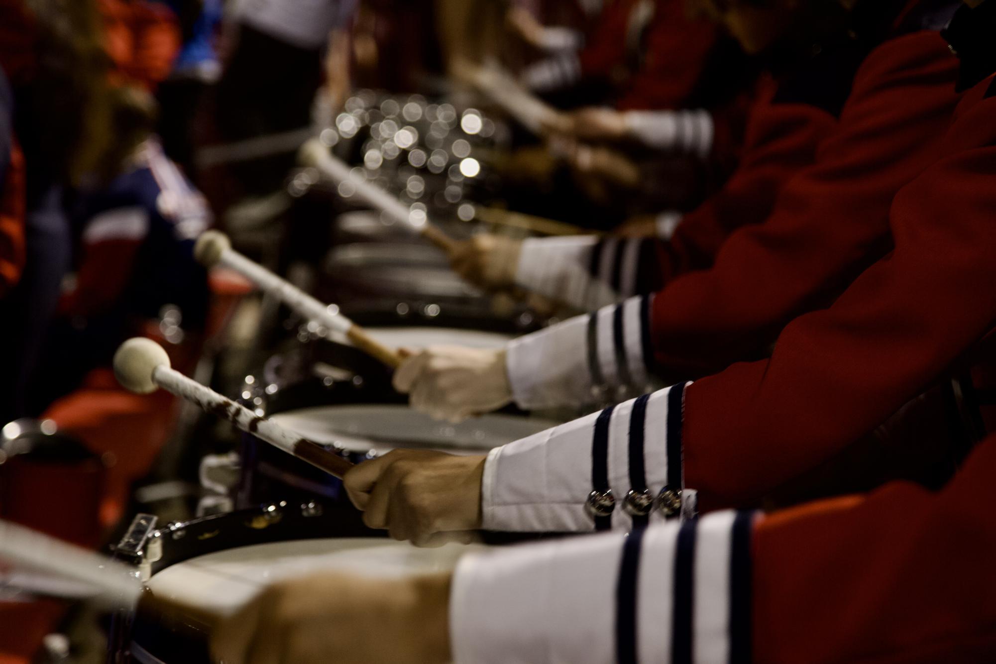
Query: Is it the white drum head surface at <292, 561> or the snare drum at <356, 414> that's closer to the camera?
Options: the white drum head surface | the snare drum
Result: the white drum head surface
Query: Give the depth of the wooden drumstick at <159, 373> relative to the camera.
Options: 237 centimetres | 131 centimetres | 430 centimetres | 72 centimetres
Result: 131 centimetres
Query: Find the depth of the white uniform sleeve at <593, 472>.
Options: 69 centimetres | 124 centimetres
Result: 124 centimetres
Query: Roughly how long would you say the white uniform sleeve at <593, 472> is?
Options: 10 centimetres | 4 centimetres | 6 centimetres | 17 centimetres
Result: 17 centimetres
